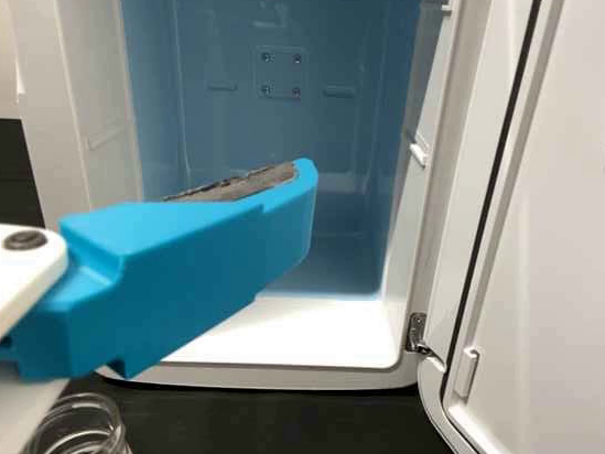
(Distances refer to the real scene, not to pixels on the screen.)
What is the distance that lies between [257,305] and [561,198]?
0.896 feet

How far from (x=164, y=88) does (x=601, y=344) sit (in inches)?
14.73

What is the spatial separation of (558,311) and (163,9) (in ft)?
1.227

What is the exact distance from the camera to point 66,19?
0.287 metres

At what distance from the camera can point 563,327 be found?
9.30 inches

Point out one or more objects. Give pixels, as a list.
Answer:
- flask (75, 451)

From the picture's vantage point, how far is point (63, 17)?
285mm

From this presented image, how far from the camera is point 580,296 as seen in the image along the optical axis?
22.5cm

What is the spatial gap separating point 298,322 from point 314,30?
260 millimetres

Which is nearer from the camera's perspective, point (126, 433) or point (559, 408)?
point (559, 408)

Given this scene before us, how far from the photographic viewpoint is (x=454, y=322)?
305 millimetres

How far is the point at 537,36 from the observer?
227 mm

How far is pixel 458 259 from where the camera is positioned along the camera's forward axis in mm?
297

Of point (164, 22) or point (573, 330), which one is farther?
point (164, 22)

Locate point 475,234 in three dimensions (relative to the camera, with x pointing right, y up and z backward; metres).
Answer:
(0.102, -0.004, -0.280)

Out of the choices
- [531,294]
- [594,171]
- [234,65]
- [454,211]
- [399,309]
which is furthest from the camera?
[234,65]

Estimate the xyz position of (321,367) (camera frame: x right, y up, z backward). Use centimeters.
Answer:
(1.4, -10.8, -36.7)

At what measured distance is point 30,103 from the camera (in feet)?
0.982
